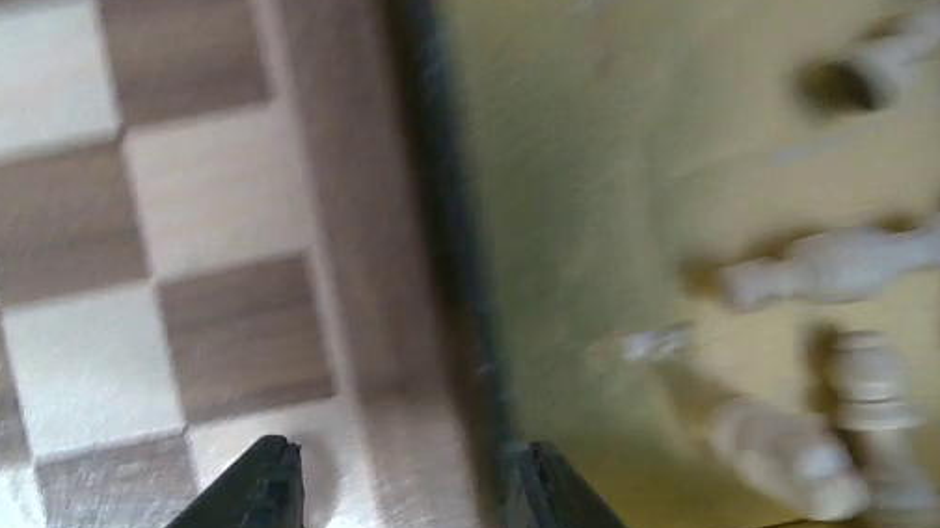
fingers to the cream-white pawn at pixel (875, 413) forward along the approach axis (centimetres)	5.1
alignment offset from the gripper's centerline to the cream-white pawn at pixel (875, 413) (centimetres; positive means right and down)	10.0, 3.6
